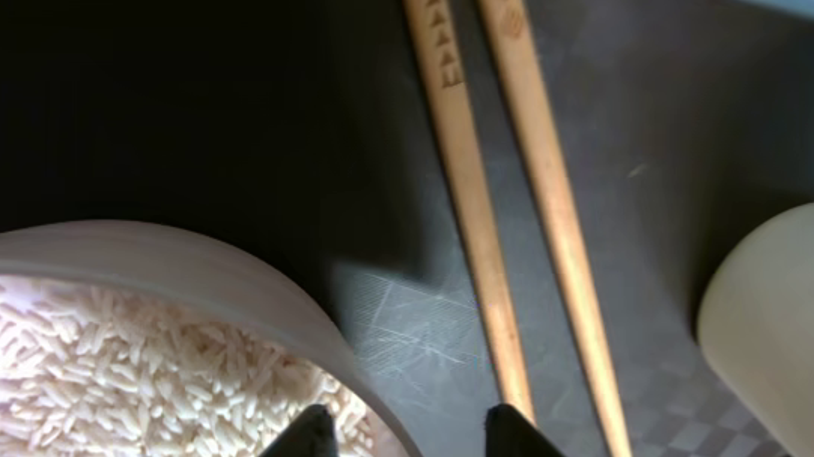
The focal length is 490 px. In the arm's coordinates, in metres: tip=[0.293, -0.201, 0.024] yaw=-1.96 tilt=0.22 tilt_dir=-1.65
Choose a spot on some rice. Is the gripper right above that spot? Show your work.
Rice: at (146, 396)
Going straight down, the gripper lands at: (378, 348)
Gap right in the picture ≈ -0.052 m
Gap up in the picture ≈ -0.001 m
Picture right, in the arm's axes = (cos(yaw), sin(yaw)) = (cos(-1.96), sin(-1.96)) = (-0.379, -0.925)
Picture up, in the arm's axes = (-sin(yaw), cos(yaw)) = (0.925, -0.379)
Move = gap right × picture right + gap up × picture up = -0.052 × (-0.379, -0.925) + (-0.001) × (0.925, -0.379) = (0.019, 0.048) m
Goal = tip + move = (0.293, -0.201) + (0.019, 0.048) = (0.312, -0.153) m
Length of the move = √(0.019² + 0.048²) = 0.052 m
Lined up (within 0.02 m)? 0.052 ≥ 0.02, so no
